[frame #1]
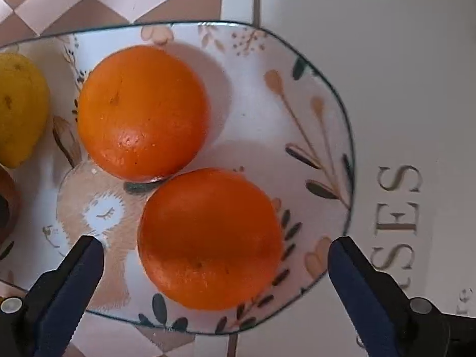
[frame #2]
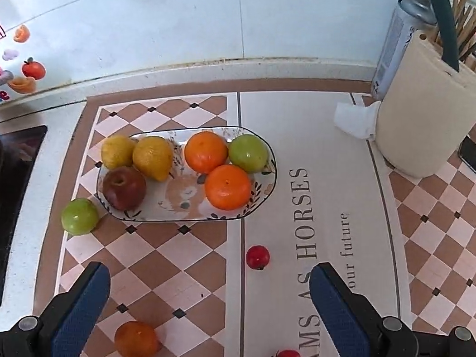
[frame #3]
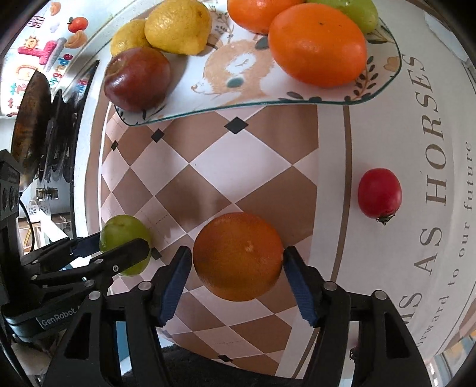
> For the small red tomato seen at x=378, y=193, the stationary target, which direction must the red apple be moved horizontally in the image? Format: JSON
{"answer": "right"}
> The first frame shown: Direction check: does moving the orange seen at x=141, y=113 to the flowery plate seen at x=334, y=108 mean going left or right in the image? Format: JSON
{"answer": "right"}
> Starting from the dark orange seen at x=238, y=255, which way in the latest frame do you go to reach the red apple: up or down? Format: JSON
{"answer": "up"}
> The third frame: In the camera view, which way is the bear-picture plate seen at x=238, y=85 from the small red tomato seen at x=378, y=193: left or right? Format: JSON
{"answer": "left"}
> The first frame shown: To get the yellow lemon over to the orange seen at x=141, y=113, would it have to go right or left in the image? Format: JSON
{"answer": "right"}
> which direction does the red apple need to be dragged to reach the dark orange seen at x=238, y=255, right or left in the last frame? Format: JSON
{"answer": "right"}
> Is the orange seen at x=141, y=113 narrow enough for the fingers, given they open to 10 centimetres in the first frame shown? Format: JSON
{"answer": true}
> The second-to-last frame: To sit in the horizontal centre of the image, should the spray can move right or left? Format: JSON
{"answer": "left"}
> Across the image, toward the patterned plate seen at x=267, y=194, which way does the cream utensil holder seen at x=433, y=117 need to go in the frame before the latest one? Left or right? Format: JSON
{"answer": "left"}
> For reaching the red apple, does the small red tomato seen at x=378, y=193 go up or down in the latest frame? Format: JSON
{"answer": "up"}
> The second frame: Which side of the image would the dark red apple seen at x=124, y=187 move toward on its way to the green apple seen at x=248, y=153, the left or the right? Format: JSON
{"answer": "right"}
